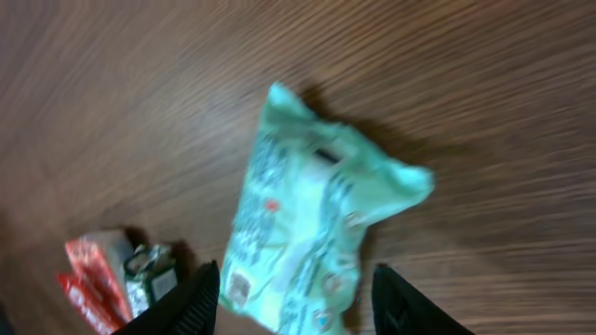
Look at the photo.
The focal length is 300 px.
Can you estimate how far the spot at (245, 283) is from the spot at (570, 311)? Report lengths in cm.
13.3
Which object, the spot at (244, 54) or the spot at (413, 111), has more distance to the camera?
spot at (244, 54)
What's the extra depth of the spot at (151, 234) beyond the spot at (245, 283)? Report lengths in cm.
8.8
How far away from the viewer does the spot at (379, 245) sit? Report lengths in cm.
14.6
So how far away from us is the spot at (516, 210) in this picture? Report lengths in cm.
11.7
